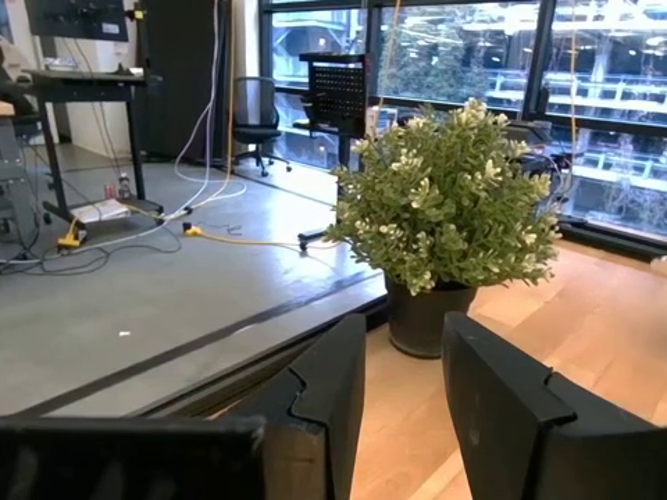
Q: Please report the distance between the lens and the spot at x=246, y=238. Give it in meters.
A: around 2.903 meters
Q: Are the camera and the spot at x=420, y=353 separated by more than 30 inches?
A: no
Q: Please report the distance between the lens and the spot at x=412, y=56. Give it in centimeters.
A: around 333.3 centimeters
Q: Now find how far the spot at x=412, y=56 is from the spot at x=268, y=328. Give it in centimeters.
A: around 240.5 centimeters
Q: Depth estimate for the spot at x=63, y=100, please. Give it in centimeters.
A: around 253.4 centimeters
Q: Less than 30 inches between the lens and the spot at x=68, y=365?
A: no
